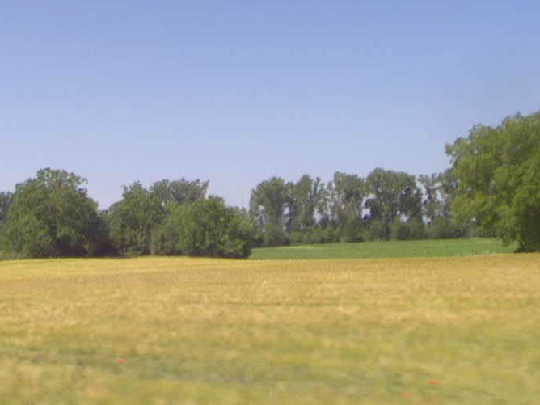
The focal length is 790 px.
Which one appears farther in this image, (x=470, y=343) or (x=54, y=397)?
(x=470, y=343)

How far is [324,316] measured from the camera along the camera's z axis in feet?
56.8

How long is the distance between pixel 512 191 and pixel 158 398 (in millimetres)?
79773

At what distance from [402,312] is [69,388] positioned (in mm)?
10001

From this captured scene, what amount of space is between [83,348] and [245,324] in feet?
13.5

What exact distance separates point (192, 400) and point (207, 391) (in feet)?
3.05

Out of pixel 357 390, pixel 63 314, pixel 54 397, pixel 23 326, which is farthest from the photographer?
pixel 63 314

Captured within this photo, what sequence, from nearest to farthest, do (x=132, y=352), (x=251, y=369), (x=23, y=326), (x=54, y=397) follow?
(x=54, y=397), (x=251, y=369), (x=132, y=352), (x=23, y=326)

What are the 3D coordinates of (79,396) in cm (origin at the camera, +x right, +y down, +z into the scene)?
(-213, 209, 860)

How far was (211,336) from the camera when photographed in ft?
46.7

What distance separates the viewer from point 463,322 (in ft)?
50.7

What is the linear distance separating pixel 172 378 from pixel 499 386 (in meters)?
4.14

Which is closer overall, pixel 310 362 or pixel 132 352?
pixel 310 362

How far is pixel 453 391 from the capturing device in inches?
365

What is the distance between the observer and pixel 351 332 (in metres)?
14.2

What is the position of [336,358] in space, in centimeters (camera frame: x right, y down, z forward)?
(94, 217, 1151)

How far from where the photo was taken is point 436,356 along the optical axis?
39.7 feet

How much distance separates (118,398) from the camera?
868cm

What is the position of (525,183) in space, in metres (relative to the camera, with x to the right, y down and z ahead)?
(24.80, -1.66, 83.12)

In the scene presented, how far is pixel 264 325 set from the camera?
1614cm

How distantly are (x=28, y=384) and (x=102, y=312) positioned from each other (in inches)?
421

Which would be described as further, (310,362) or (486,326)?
(486,326)

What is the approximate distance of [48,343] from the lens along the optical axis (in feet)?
47.0
